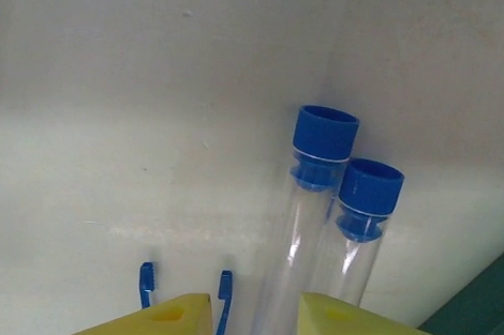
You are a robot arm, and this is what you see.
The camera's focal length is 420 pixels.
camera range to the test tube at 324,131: 0.10 m
